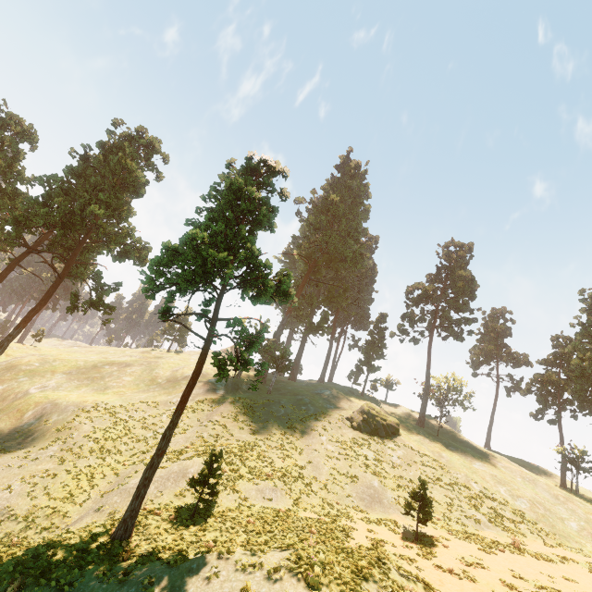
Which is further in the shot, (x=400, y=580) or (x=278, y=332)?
(x=278, y=332)

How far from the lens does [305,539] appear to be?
15.7 metres

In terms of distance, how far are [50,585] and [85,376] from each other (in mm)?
33680

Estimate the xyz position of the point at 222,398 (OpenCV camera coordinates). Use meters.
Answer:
(-9.21, 12.80, 37.06)

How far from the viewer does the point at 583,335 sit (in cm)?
4294

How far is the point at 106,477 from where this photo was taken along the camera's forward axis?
73.2 feet

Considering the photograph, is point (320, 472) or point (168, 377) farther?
point (168, 377)

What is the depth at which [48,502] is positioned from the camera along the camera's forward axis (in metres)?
19.5

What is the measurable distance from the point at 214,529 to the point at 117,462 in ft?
45.2

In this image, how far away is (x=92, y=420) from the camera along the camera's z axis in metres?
28.7

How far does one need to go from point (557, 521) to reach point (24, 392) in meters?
56.8

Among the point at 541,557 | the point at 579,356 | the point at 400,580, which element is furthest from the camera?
the point at 579,356

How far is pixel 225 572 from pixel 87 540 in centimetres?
786

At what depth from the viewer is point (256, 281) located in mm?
17594

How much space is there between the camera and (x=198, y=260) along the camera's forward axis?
15312mm

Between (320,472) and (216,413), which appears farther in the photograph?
(216,413)

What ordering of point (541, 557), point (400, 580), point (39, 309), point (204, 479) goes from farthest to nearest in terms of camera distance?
point (39, 309) → point (541, 557) → point (204, 479) → point (400, 580)

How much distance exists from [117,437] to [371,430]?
2595 cm

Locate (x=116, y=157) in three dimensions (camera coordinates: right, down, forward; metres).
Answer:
(-20.25, -15.56, 33.31)

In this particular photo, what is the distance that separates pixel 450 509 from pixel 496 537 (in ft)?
11.5

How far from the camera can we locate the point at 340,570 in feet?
36.4

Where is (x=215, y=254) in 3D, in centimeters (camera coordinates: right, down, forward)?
(-407, -207, 1490)

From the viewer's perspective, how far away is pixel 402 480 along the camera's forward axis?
91.4 ft
